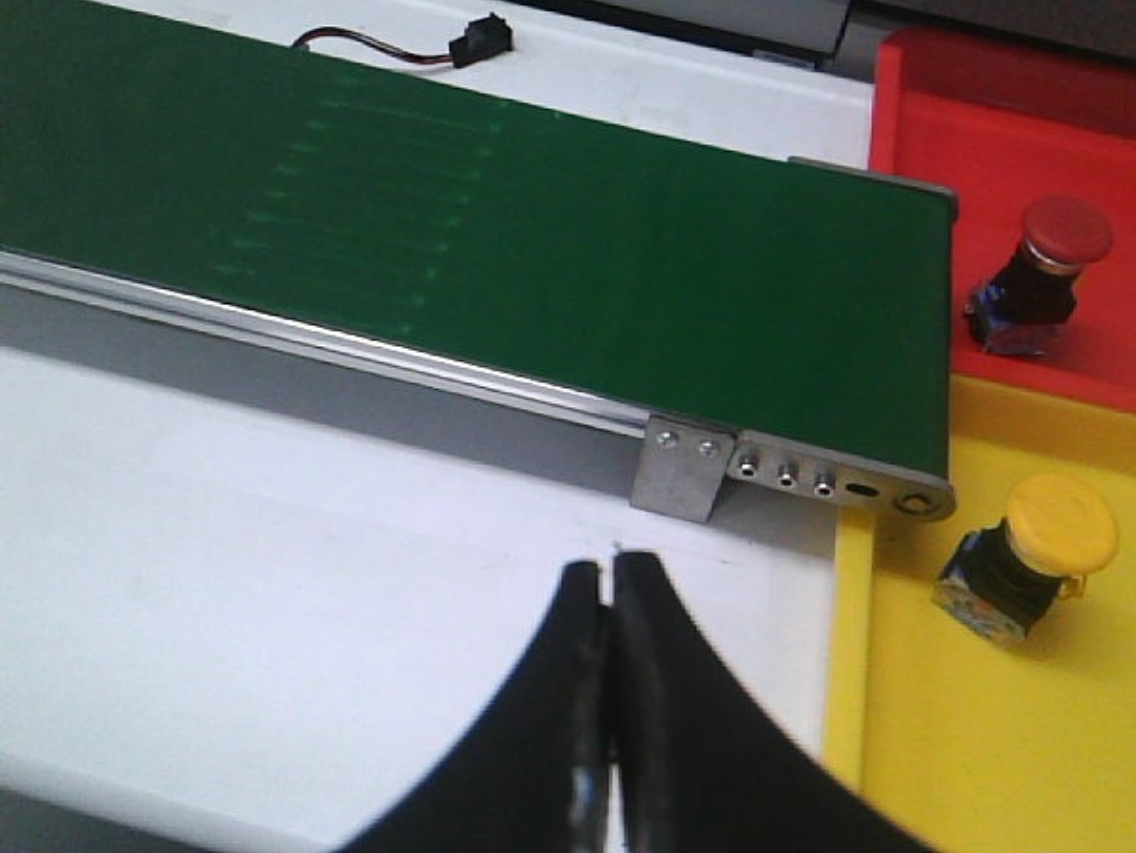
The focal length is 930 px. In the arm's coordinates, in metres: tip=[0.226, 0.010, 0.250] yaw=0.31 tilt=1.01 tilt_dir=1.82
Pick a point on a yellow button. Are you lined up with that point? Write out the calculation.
Yellow button: at (1058, 520)
Going straight down, the gripper lands: below the image
Offset right in the image ≈ 0.164 m
Offset up in the image ≈ 0.108 m
Image right, in the arm's axes = (cos(yaw), sin(yaw)) = (cos(0.31), sin(0.31)) = (0.952, 0.305)
Image up, in the arm's axes = (-sin(yaw), cos(yaw)) = (-0.305, 0.952)
Move = offset right * image right + offset up * image up = 0.164 * (0.952, 0.305) + 0.108 * (-0.305, 0.952) = (0.123, 0.153) m
New position = tip + move = (0.226, 0.010) + (0.123, 0.153) = (0.349, 0.163) m
Distance to move = sqrt(0.123^2 + 0.153^2) = 0.196 m
Lined up (within 0.02 m)? 0.196 >= 0.02, so no
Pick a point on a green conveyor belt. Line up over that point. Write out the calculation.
Green conveyor belt: at (632, 267)
Going straight down, the gripper lands: below the image
Offset right in the image ≈ 0.023 m
Offset up in the image ≈ 0.220 m
Image right, in the arm's axes = (cos(yaw), sin(yaw)) = (cos(0.31), sin(0.31)) = (0.952, 0.305)
Image up, in the arm's axes = (-sin(yaw), cos(yaw)) = (-0.305, 0.952)
Move = offset right * image right + offset up * image up = 0.023 * (0.952, 0.305) + 0.220 * (-0.305, 0.952) = (-0.045, 0.216) m
New position = tip + move = (0.226, 0.010) + (-0.045, 0.216) = (0.181, 0.226) m
Distance to move = sqrt((-0.045)^2 + 0.216^2) = 0.221 m
Lined up before moving (within 0.02 m)? 0.221 >= 0.02, so no
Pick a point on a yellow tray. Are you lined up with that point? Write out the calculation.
Yellow tray: at (1072, 739)
Going straight down, the gripper lands: below the image
Offset right in the image ≈ 0.191 m
Offset up in the image ≈ 0.059 m
Image right, in the arm's axes = (cos(yaw), sin(yaw)) = (cos(0.31), sin(0.31)) = (0.952, 0.305)
Image up, in the arm's axes = (-sin(yaw), cos(yaw)) = (-0.305, 0.952)
Move = offset right * image right + offset up * image up = 0.191 * (0.952, 0.305) + 0.059 * (-0.305, 0.952) = (0.164, 0.114) m
New position = tip + move = (0.226, 0.010) + (0.164, 0.114) = (0.390, 0.124) m
Distance to move = sqrt(0.164^2 + 0.114^2) = 0.200 m
Lined up (within 0.02 m)? 0.200 >= 0.02, so no
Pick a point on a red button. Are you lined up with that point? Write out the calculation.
Red button: at (1068, 229)
Going straight down, the gripper lands: below the image
Offset right in the image ≈ 0.208 m
Offset up in the image ≈ 0.245 m
Image right, in the arm's axes = (cos(yaw), sin(yaw)) = (cos(0.31), sin(0.31)) = (0.952, 0.305)
Image up, in the arm's axes = (-sin(yaw), cos(yaw)) = (-0.305, 0.952)
Move = offset right * image right + offset up * image up = 0.208 * (0.952, 0.305) + 0.245 * (-0.305, 0.952) = (0.123, 0.297) m
New position = tip + move = (0.226, 0.010) + (0.123, 0.297) = (0.349, 0.307) m
Distance to move = sqrt(0.123^2 + 0.297^2) = 0.321 m
Lined up (within 0.02 m)? 0.321 >= 0.02, so no
